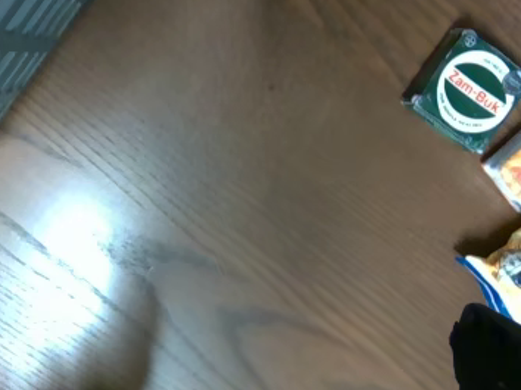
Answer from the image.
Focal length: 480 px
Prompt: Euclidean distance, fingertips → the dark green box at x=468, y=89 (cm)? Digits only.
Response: 30.1

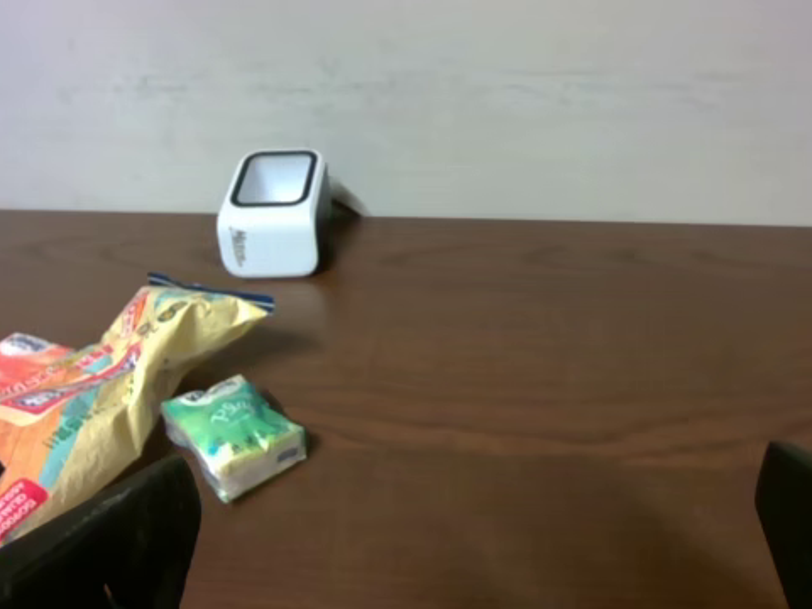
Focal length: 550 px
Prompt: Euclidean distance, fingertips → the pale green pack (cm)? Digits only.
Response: 23.1

